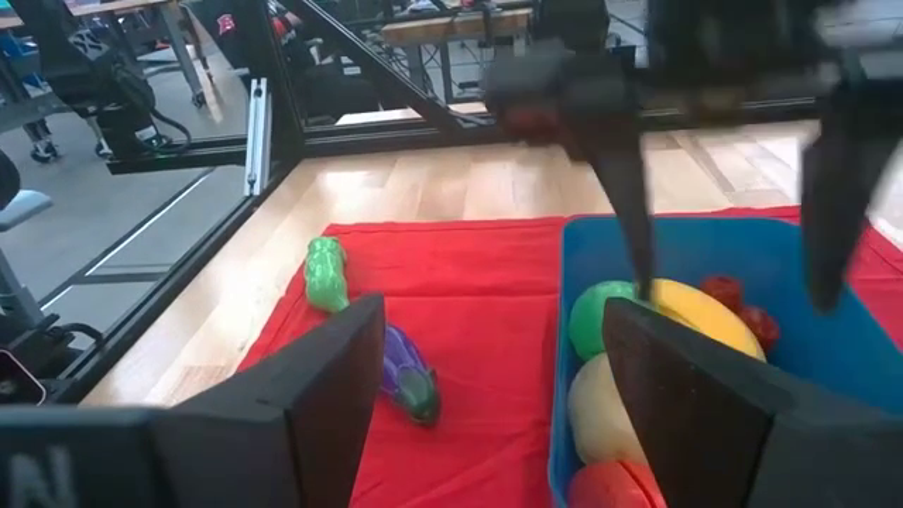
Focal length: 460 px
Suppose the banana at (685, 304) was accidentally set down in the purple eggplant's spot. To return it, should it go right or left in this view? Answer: right
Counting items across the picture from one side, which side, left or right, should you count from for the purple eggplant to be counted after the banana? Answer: right
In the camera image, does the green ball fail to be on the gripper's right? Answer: no
